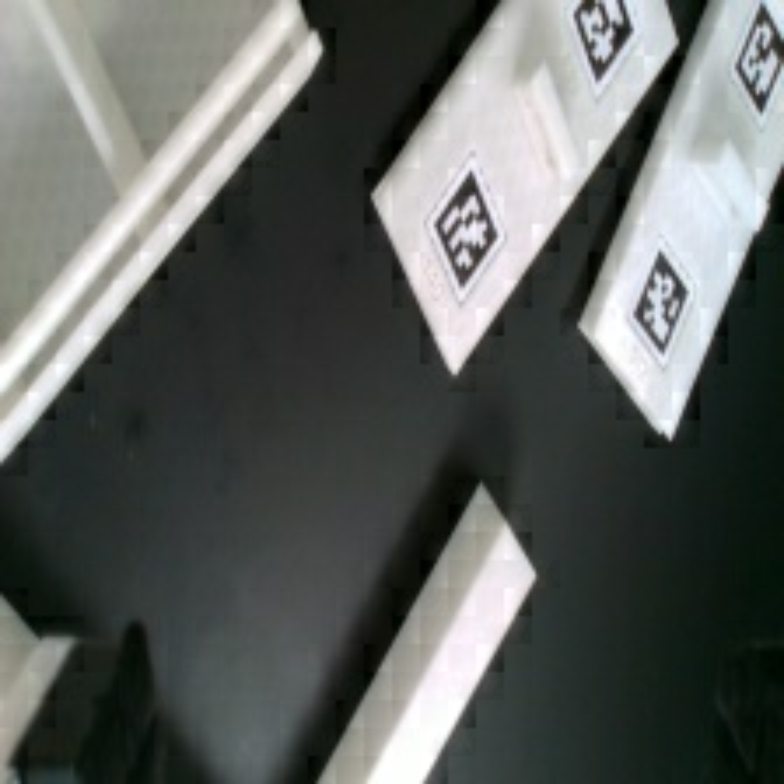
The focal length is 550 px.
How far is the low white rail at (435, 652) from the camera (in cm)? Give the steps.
True span ≈ 3.8 cm
Edge pixels: (400, 633), (480, 677)
Span in pixels = √((480 − 400)² + (677 − 633)²) = 91 px
Distance from the camera = focal length × true span / span in pixels = 550 × 3.8 / 91 = 23.0 cm
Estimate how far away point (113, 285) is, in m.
0.161
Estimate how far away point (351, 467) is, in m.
0.243
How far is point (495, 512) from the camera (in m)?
0.236
